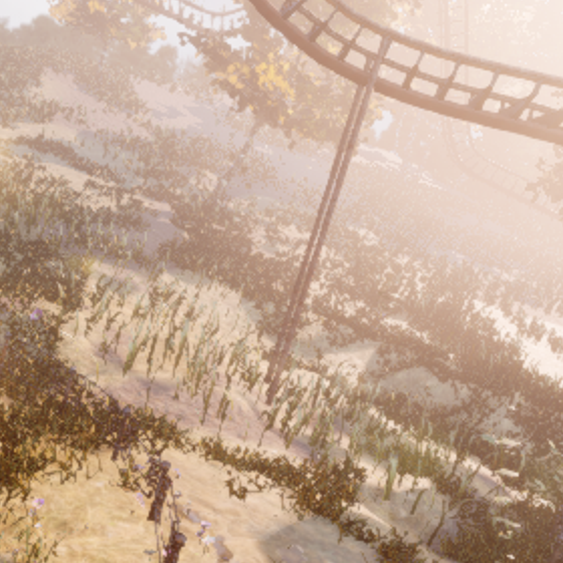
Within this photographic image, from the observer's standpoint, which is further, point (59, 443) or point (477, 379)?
point (477, 379)

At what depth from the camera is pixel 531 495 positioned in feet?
55.8

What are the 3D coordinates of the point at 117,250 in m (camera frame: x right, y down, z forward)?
(-6.52, -1.19, 24.76)

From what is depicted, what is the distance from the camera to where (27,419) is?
460 inches

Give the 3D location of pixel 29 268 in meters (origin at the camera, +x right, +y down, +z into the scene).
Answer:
(-8.50, -0.42, 20.71)

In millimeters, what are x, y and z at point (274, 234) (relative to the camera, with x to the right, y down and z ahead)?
(-611, -2712, 38593)

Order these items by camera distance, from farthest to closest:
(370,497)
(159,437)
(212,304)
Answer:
1. (212,304)
2. (370,497)
3. (159,437)

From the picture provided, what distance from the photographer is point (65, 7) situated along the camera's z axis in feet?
171

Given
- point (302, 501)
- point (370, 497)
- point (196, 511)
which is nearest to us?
point (196, 511)

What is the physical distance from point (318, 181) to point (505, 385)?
33.5m

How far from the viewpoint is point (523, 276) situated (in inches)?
2004

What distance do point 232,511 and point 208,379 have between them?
4.52 m

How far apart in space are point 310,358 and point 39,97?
3308 cm

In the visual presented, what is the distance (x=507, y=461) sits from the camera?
63.3 feet

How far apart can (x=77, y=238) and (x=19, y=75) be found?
31.3m

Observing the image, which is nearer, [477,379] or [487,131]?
[477,379]

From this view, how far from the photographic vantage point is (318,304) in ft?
94.4

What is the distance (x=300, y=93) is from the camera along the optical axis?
34521 millimetres

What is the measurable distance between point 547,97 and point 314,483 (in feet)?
269

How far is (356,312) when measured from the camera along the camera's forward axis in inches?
1218

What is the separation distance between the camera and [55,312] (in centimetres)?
1698

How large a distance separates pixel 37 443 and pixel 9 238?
13.0 meters
